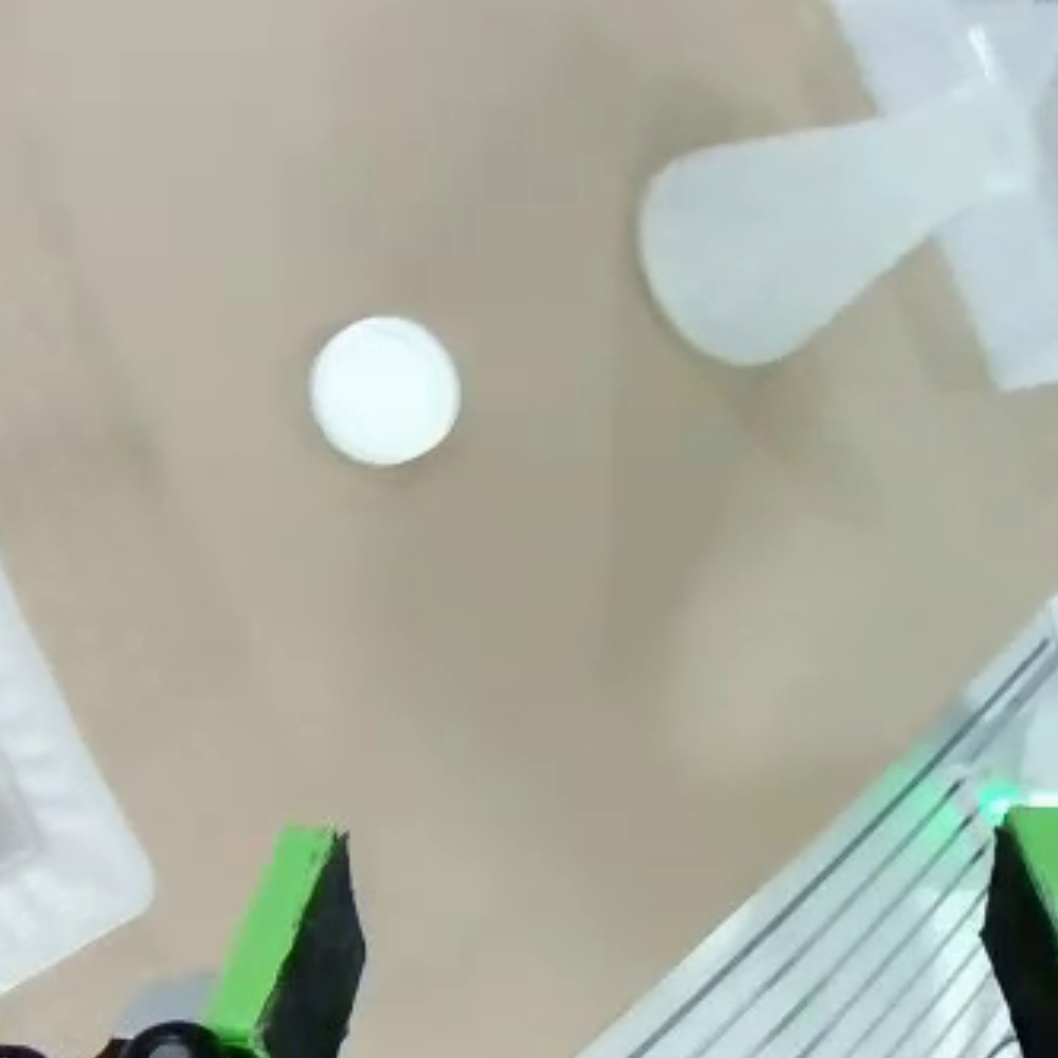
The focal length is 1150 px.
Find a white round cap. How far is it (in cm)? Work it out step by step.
Location: (386, 382)
Edge pixels: (386, 316), (386, 465)
Size in the image = 465 - 316 = 149 px
True size ≈ 5.5 cm
Distance from the camera = focal length × true size / size in the image = 1150 × 5.5 / 149 = 42.4 cm
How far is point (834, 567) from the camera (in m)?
0.555
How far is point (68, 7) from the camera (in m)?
0.339
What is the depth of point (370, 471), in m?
0.397
